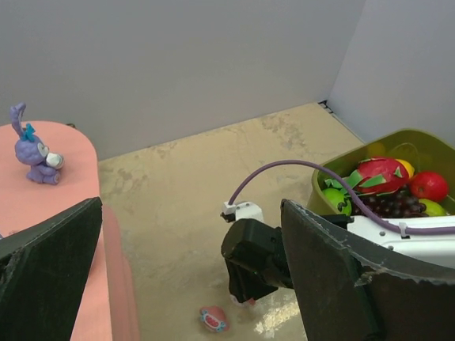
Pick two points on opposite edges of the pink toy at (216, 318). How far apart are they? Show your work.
Real size ≈ 4.3 cm
Edges: (201, 320), (225, 318)
Apparent size = √((225 − 201)² + (320 − 318)²) = 24 px
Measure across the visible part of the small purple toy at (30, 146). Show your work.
Real size ≈ 8.5 cm
Edges: (10, 118), (57, 184)
Apparent size = √((57 − 10)² + (184 − 118)²) = 81 px
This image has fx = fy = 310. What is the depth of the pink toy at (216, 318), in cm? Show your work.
Depth = focal length × real size ÷ apparent size = 310 × 4.3 ÷ 24 = 55.5 cm
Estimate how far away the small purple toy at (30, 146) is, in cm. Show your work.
Depth = focal length × real size ÷ apparent size = 310 × 8.5 ÷ 81 = 32.5 cm
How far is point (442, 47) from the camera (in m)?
0.73
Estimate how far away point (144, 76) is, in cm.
74.2
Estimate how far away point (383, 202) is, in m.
0.70
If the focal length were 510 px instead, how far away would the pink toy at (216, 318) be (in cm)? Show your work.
Depth = focal length × real size ÷ apparent size = 510 × 4.3 ÷ 24 = 91.4 cm
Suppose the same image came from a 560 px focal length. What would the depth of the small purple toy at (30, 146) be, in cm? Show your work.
Depth = focal length × real size ÷ apparent size = 560 × 8.5 ÷ 81 = 58.8 cm
